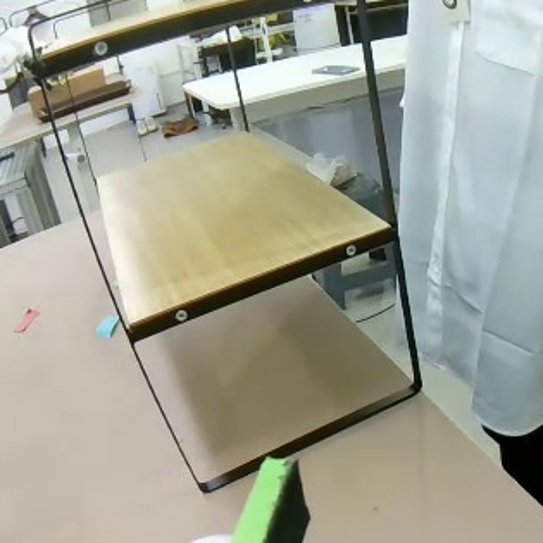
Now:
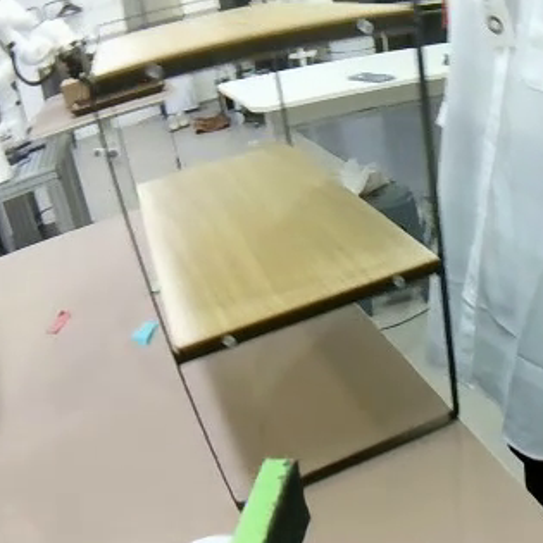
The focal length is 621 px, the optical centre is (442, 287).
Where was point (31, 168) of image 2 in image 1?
[1, 176]
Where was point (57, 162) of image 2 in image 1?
[26, 170]
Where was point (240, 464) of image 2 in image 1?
[204, 446]
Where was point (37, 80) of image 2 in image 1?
[3, 88]
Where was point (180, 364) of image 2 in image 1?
[134, 343]
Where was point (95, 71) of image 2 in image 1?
[42, 49]
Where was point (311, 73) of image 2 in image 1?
[276, 68]
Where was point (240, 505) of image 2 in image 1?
[205, 489]
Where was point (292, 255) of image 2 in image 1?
[247, 233]
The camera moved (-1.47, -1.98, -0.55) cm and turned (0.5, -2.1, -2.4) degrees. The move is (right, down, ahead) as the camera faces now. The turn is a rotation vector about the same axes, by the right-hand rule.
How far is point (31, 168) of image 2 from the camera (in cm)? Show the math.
Match in image 1: (1, 176)
Lens distortion: too large to triangulate
Depth by eye ≈ 200.9 cm
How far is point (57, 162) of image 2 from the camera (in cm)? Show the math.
Match in image 1: (26, 170)
Lens distortion: too large to triangulate
Depth by eye ≈ 207.5 cm
